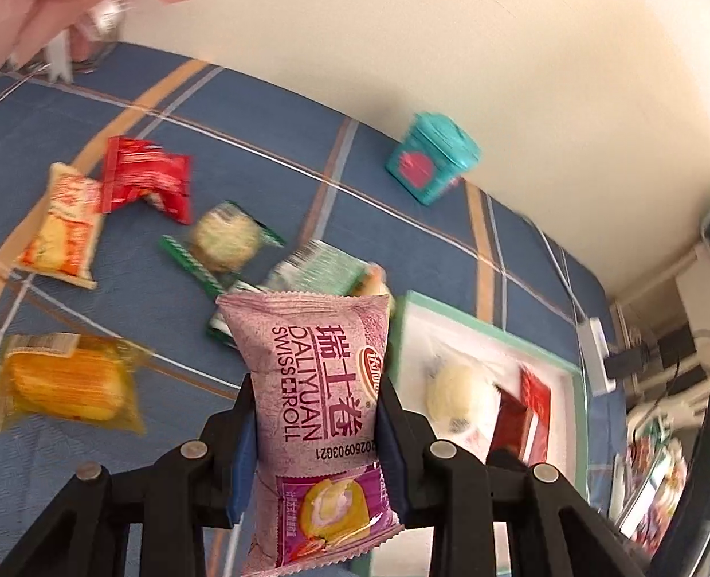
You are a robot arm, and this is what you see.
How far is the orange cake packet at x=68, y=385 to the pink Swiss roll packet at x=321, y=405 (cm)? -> 14.6
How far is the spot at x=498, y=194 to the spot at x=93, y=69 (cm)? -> 61.7
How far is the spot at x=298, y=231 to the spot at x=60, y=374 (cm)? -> 22.3
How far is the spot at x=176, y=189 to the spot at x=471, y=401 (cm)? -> 28.1
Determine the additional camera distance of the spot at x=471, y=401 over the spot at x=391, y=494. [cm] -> 17.0
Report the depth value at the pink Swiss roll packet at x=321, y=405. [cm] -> 9.6
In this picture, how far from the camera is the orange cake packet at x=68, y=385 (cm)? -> 13.4
